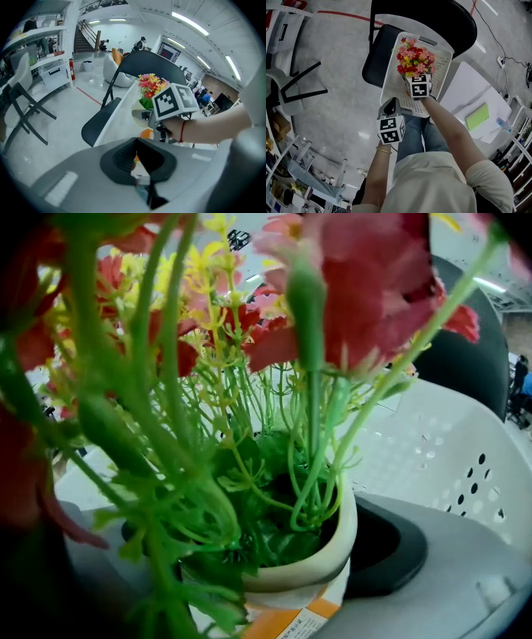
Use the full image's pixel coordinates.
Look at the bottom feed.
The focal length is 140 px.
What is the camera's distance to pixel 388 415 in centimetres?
92.9

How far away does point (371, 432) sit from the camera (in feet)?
2.747

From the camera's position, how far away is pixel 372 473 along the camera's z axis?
0.616 meters

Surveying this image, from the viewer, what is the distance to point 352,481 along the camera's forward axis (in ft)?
2.007

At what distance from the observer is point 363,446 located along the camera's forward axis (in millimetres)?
765
